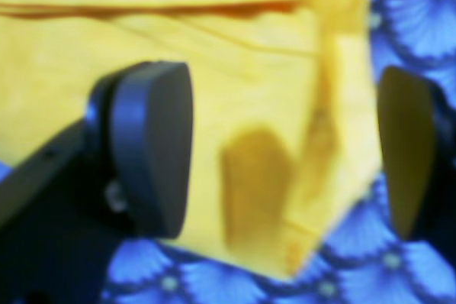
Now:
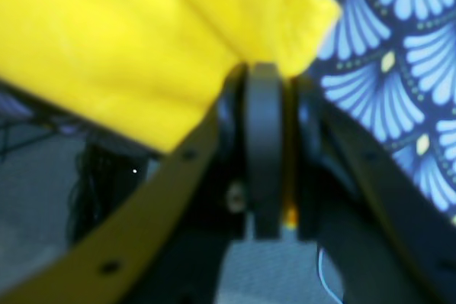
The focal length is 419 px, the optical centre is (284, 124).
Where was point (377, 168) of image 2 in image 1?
on the gripper
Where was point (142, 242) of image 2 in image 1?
on the gripper
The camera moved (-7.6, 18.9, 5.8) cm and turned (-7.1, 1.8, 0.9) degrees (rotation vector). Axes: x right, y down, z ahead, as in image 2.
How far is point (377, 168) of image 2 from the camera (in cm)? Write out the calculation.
Match in image 1: it moves with the camera, so can't triangulate
Estimated depth ≈ 8.2 cm
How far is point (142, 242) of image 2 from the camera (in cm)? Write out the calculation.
Match in image 1: it moves with the camera, so can't triangulate
Estimated depth ≈ 6.3 cm
